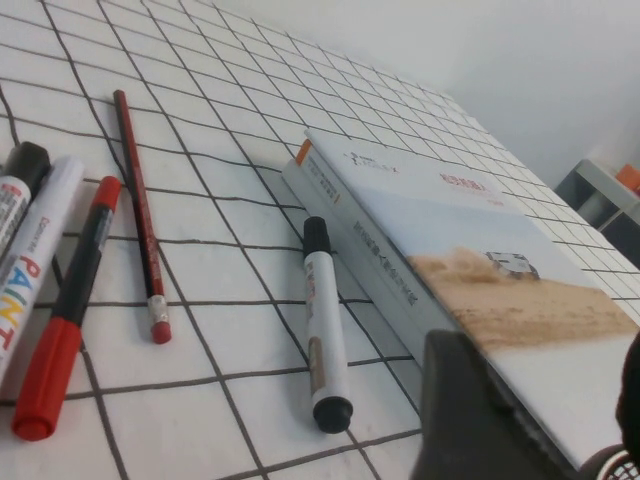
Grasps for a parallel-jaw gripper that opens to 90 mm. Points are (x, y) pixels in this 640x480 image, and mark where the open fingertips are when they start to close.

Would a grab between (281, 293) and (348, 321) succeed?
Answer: Yes

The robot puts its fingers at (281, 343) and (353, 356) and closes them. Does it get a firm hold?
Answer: Yes

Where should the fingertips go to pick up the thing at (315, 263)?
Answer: [[283, 297], [346, 322]]

